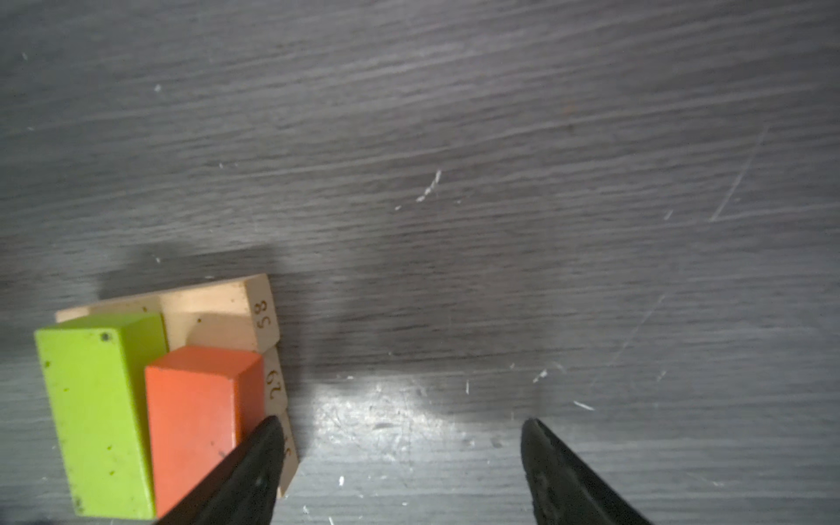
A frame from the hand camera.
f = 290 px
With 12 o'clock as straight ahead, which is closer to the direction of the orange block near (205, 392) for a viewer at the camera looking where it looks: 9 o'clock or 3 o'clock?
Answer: 9 o'clock
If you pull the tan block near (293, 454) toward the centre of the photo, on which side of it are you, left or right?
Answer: right
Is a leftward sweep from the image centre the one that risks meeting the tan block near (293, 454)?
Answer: yes
